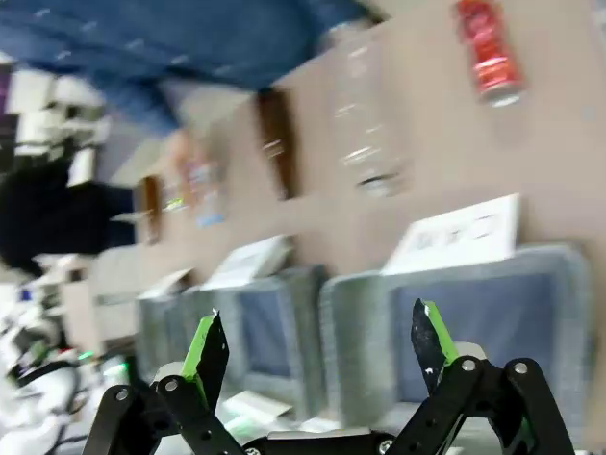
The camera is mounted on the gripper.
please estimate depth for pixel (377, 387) approx. 430 mm
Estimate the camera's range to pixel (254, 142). approx. 645 mm
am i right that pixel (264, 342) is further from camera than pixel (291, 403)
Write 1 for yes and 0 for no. 1
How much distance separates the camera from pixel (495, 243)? approx. 278 mm
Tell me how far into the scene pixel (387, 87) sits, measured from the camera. approx. 449 mm
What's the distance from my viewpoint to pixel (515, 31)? approx. 317 mm
